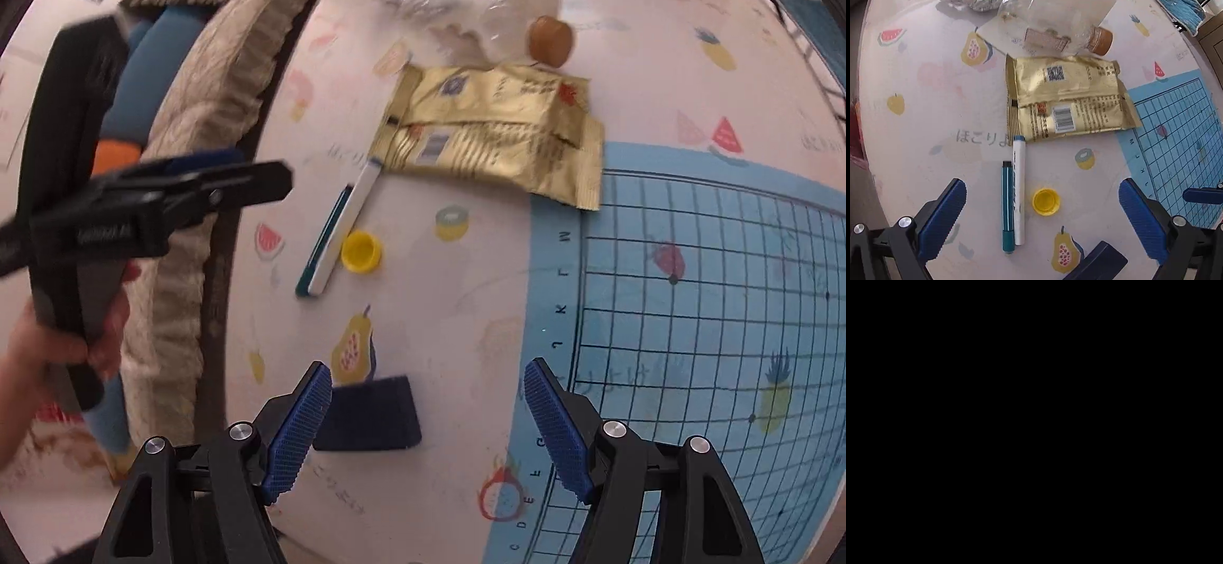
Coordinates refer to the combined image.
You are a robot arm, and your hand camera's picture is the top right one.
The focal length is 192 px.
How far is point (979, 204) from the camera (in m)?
0.19
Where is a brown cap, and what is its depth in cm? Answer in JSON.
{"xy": [1101, 41], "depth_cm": 21.7}
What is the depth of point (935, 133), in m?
0.19
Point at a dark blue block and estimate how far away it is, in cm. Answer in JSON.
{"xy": [1090, 274], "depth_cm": 17.8}
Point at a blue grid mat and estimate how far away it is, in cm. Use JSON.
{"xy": [1185, 148], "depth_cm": 27.2}
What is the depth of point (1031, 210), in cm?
19.9
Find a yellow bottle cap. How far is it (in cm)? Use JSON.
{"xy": [1046, 200], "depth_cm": 20.3}
